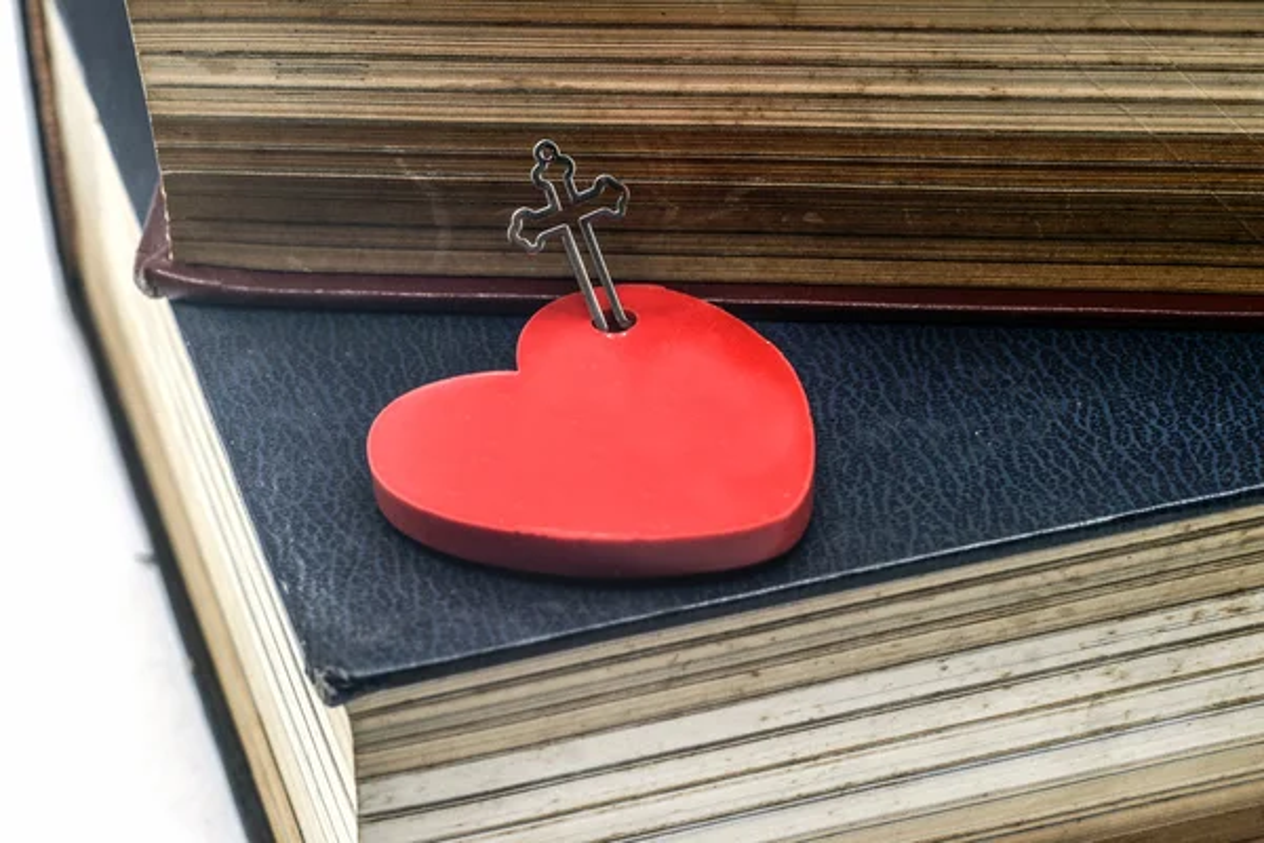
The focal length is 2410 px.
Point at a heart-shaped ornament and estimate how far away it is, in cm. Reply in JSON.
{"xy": [605, 449], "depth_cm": 28.4}
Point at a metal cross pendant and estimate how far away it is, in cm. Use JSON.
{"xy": [580, 218], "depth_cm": 30.1}
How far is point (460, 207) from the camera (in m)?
0.311
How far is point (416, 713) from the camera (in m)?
0.272
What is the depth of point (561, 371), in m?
0.294
